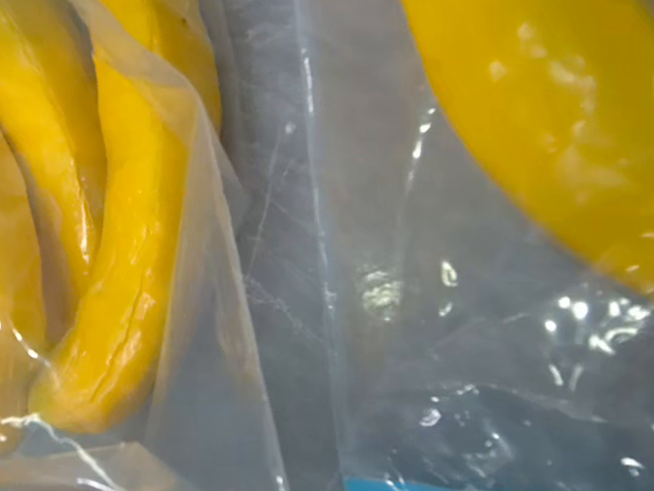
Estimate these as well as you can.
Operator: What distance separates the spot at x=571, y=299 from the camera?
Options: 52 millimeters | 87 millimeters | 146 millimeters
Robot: 146 millimeters
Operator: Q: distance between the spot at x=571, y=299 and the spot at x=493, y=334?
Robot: 16 millimeters.
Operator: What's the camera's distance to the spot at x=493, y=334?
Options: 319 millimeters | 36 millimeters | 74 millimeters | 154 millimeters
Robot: 154 millimeters
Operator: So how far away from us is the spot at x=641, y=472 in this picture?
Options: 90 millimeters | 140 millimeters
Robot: 140 millimeters
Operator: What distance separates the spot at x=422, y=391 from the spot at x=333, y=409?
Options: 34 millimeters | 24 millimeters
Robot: 24 millimeters
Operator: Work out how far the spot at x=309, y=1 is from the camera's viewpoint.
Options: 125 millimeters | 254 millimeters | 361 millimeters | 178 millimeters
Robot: 178 millimeters
